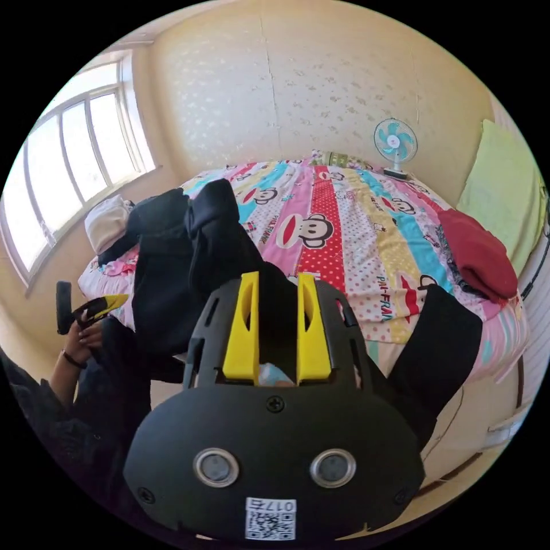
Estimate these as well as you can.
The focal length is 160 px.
<question>which is nearer, the spot at x=353, y=165 or the spot at x=349, y=193</question>
<answer>spot at x=349, y=193</answer>
<question>Which is further into the scene, the spot at x=204, y=156 or the spot at x=299, y=212?</question>
<answer>spot at x=204, y=156</answer>
<question>how about the spot at x=227, y=170, is it farther than 2 m from the camera</question>
<answer>no</answer>
<question>Find the distance between the spot at x=138, y=222 and the camera. Report lengths in m.</question>
<answer>0.477</answer>
<question>I want to know how far the spot at x=392, y=278 is from the camera. Report lengths in m.</question>
<answer>0.319</answer>
<question>How much distance lies between the spot at x=392, y=278 and the spot at x=299, y=212, point to point (m)?</question>
<answer>0.401</answer>
